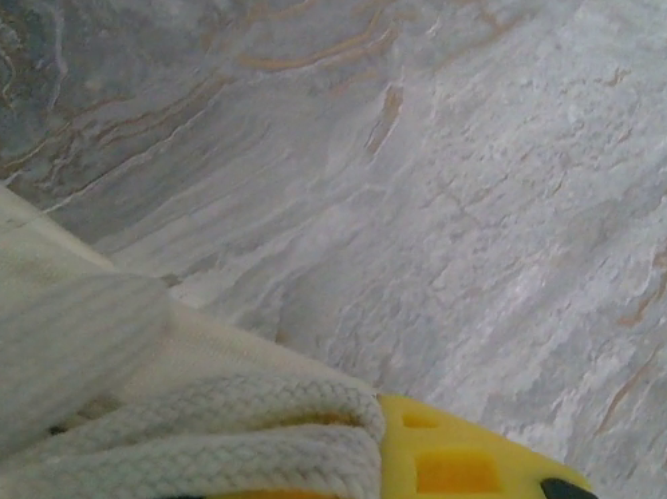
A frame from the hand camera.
1. distance from camera to the spot at pixel (306, 475)?
A: 0.120 meters
B: 0.066 meters
B
2. distance from camera to the spot at pixel (658, 122)?
A: 0.310 meters
B: 0.069 meters
C: 0.188 meters
D: 0.113 meters
C
3. distance from camera to the spot at pixel (143, 462)?
A: 0.067 meters
B: 0.046 meters
A
4. distance from camera to the spot at pixel (281, 392)?
A: 0.028 meters
B: 0.078 meters
C: 0.040 meters
D: 0.056 meters
B
5. distance from camera to the spot at pixel (34, 121)?
A: 0.070 meters
B: 0.154 meters
B
6. distance from camera to the spot at pixel (241, 181)?
A: 0.297 meters
B: 0.163 meters
B
7. Give an estimate of the distance between the spot at pixel (281, 392) and the spot at pixel (34, 121).
A: 0.123 meters
B: 0.041 meters
C: 0.071 meters
A
8. Range to the spot at pixel (360, 121)?
A: 0.309 meters
B: 0.566 meters
C: 0.169 meters
C
